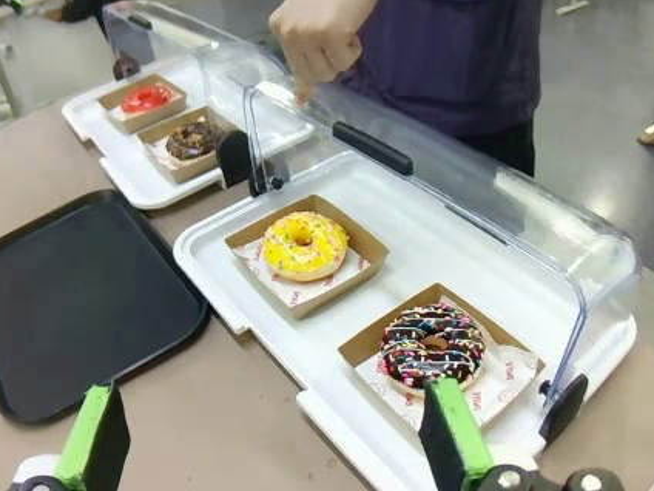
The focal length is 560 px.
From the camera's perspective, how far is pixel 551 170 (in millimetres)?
2100

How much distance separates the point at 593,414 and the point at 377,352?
0.697 feet

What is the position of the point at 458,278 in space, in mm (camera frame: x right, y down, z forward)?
(143, 37, 594)

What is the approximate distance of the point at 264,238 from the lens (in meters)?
0.613

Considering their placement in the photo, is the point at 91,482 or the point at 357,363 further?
the point at 357,363

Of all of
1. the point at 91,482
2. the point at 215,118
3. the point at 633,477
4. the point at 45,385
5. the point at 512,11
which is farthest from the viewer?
the point at 215,118

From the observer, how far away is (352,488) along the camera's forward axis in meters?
0.433

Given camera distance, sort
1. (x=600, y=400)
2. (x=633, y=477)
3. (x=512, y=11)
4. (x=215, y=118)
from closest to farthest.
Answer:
(x=633, y=477), (x=600, y=400), (x=512, y=11), (x=215, y=118)

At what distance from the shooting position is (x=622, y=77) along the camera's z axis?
2.620 m

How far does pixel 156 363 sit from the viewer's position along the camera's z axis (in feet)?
1.776

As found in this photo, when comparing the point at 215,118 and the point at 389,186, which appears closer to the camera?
the point at 389,186

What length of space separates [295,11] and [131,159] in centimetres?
48.6

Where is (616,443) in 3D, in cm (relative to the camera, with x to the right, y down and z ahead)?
(25.5, 17.6, 42.5)

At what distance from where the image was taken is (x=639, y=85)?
2.547m

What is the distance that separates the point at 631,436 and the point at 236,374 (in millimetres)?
376

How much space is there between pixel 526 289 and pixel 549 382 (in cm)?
15.4

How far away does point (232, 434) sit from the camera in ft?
1.571

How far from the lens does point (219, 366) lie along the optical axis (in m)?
0.537

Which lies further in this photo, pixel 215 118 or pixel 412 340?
pixel 215 118

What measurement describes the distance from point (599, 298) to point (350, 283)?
282 millimetres

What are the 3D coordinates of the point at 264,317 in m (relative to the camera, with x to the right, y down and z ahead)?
(-0.064, 0.075, 0.573)

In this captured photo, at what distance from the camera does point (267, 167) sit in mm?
676

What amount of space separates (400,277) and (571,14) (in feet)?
11.777
